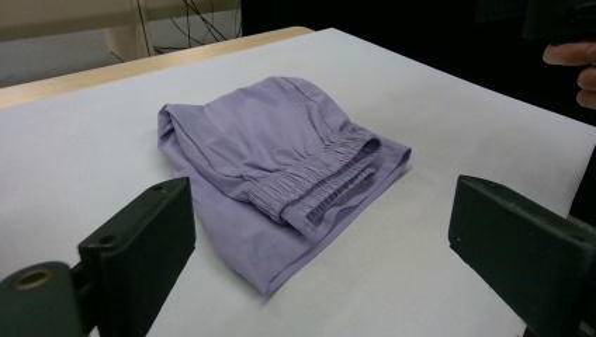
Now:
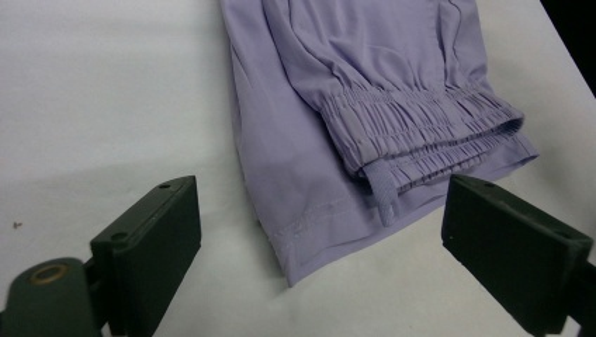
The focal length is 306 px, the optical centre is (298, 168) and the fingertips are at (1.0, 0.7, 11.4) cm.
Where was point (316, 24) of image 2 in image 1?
[229, 160]
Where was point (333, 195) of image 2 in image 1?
[272, 238]
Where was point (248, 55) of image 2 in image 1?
[197, 196]
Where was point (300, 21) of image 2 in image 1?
[219, 164]
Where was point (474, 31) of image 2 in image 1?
[331, 106]
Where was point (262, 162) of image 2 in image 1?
[220, 239]
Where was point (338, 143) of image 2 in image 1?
[264, 211]
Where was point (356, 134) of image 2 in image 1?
[268, 201]
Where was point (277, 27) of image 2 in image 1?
[207, 174]
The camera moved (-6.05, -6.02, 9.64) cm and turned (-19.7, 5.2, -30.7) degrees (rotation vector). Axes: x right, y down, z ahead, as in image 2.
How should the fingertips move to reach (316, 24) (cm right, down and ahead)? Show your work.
In image 1: (229, 160)
Lens distortion: small
Without the rotation = (229, 160) rotated by (19.7, -5.2, 30.7) degrees = (238, 5)
Parallax in x = 238 - 316 = -78 px
Pixels from centre = 238 - 298 = -60 px
Depth = (focal length × move right - pixels from centre × move ahead) / parallax = (306 × (-6.05) - (-60) × 9.64) / (-78) = (-1851.3 - (-578.4)) / (-78) = -1272.9 / (-78) = 16.3 cm
Right of the camera = (x - centre x) × depth / focal length = (316 - 298) × 16.3 / 306 = 1.0 cm
Down from the camera = (y - centre y) × depth / focal length = (24 - 168) × 16.3 / 306 = -7.7 cm
From the fingertips = (right, down, depth) - fingertips = (1.0, -7.7, 16.3) - (1.0, 0.7, 11.4) = (0.0, -8.4, 4.9) cm
Would closing now pinch that exact spot? no
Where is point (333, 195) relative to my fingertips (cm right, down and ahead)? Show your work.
In image 1: (272, 238)
Lens distortion: small
Without the rotation = (272, 238) rotated by (19.7, -5.2, 30.7) degrees = (241, 106)
Parallax in x = 241 - 333 = -92 px
Pixels from centre = 241 - 298 = -57 px
Depth = (focal length × move right - pixels from centre × move ahead) / parallax = (306 × (-6.05) - (-57) × 9.64) / (-92) = (-1851.3 - (-549.48)) / (-92) = -1301.82 / (-92) = 14.2 cm
Right of the camera = (x - centre x) × depth / focal length = (333 - 298) × 14.2 / 306 = 1.6 cm
Down from the camera = (y - centre y) × depth / focal length = (195 - 168) × 14.2 / 306 = 1.3 cm
From the fingertips = (right, down, depth) - fingertips = (1.6, 1.3, 14.2) - (1.0, 0.7, 11.4) = (0.6, 0.6, 2.8) cm
Would closing now pinch that exact spot? no
